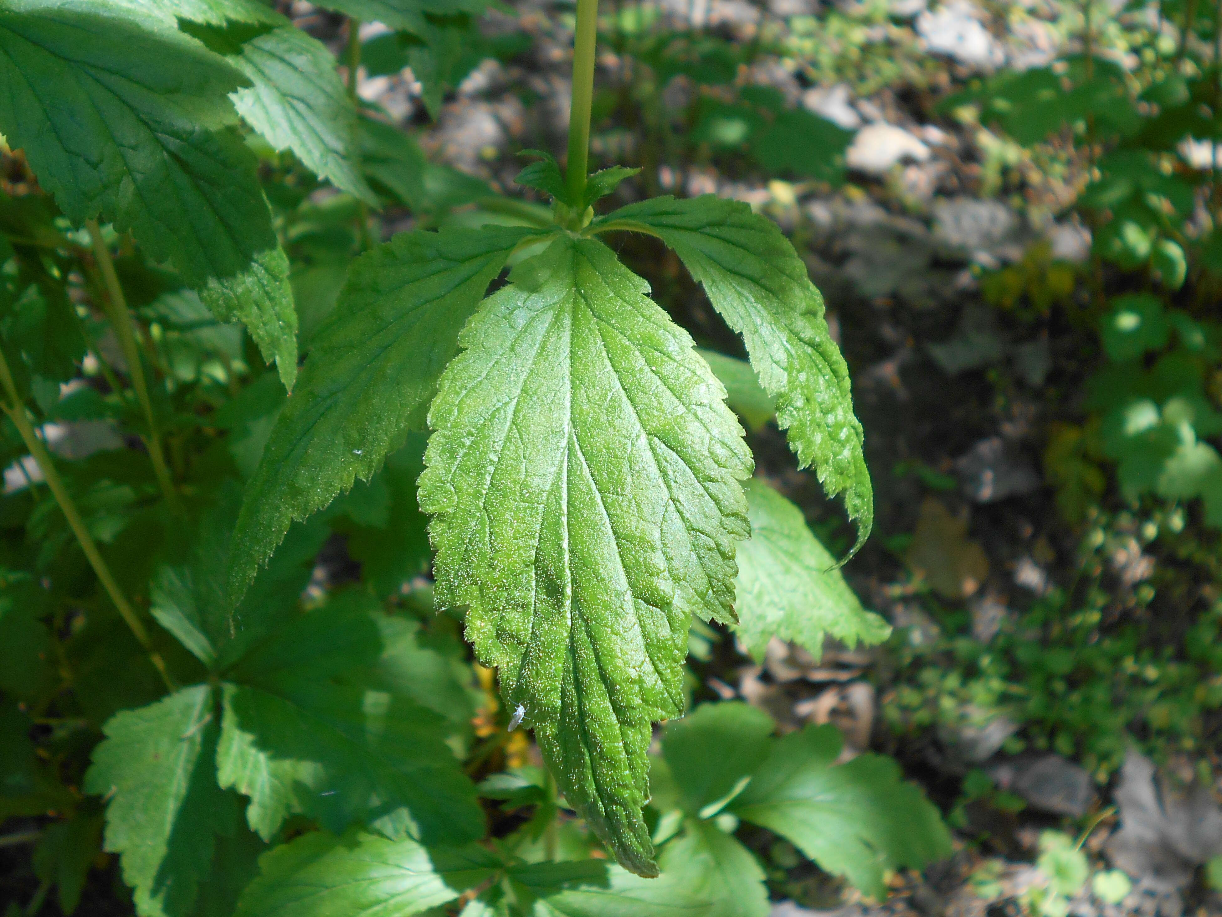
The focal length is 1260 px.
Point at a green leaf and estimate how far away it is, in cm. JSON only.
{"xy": [587, 516], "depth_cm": 17.4}
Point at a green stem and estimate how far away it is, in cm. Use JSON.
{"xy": [132, 360], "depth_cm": 24.6}
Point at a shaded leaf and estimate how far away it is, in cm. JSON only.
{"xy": [364, 378], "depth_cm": 18.7}
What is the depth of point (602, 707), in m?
0.167
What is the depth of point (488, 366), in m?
0.179
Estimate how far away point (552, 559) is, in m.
0.172
